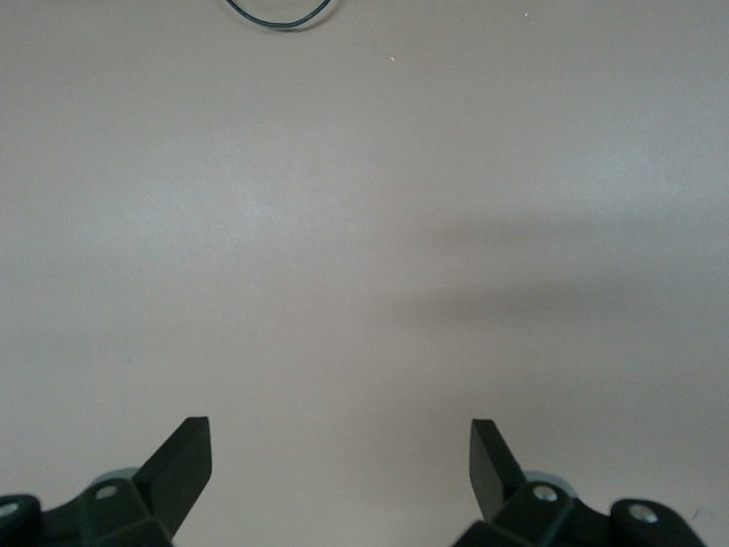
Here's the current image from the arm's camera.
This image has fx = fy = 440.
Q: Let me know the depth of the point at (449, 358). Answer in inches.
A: Somewhere near 22.5 inches.
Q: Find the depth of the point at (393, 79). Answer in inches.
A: Roughly 21.0 inches from the viewpoint.
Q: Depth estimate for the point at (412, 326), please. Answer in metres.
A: Somewhere near 0.567 metres.
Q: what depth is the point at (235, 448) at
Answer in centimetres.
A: 59.7 centimetres.
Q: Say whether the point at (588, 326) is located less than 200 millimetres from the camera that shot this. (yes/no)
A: no
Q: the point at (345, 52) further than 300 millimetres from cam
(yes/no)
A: yes
